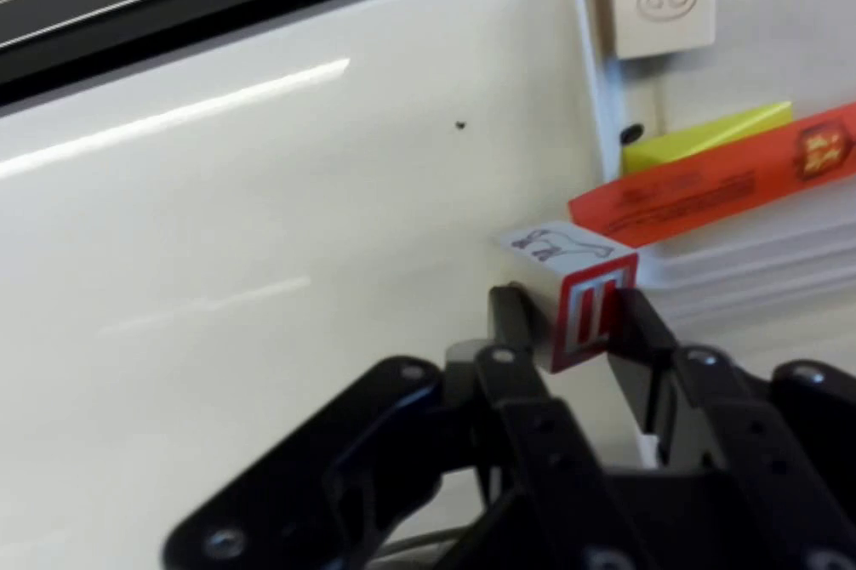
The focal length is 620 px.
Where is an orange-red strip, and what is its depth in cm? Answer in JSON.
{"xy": [778, 166], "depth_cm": 22.7}
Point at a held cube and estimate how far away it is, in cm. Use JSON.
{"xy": [573, 276], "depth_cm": 15.3}
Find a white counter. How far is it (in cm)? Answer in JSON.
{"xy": [258, 247], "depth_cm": 29.1}
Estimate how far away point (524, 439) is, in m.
0.093
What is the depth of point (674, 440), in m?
0.124
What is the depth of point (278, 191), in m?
0.277
